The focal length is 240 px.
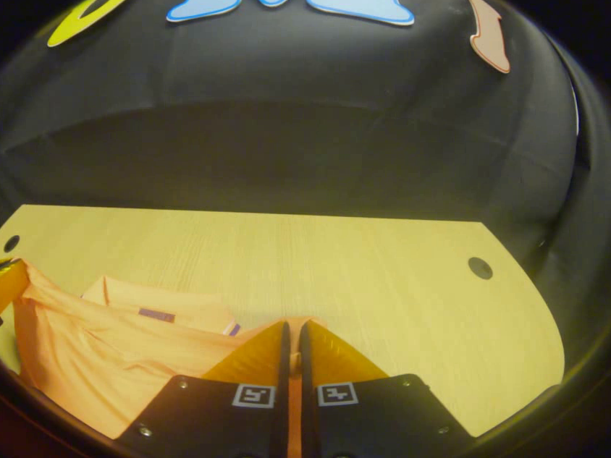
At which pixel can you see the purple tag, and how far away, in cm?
(157, 314), 17.7 cm

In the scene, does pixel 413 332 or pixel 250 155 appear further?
pixel 250 155

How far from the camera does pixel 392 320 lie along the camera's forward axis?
20.8 centimetres

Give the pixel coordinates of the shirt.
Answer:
[111, 362]

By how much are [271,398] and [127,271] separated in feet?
0.770

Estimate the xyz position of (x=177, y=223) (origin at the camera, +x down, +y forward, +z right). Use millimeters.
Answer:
(-7, 281, -174)

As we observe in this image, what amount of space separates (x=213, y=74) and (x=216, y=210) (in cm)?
22.2

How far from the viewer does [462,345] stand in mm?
179

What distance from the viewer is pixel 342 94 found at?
0.251 meters

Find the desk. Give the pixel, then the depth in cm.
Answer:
(379, 283), 24.8 cm

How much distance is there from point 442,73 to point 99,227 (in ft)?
1.937

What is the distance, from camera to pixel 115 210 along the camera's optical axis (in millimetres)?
277

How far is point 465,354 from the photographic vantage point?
16.8cm

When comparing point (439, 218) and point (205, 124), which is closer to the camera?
point (205, 124)

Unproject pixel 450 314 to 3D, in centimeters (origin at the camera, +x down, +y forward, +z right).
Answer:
(11.4, 21.6, 17.2)

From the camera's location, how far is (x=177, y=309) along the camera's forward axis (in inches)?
7.35

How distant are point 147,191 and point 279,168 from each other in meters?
0.208

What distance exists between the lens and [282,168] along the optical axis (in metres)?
0.306

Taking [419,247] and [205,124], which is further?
[419,247]

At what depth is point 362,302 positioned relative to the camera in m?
0.224
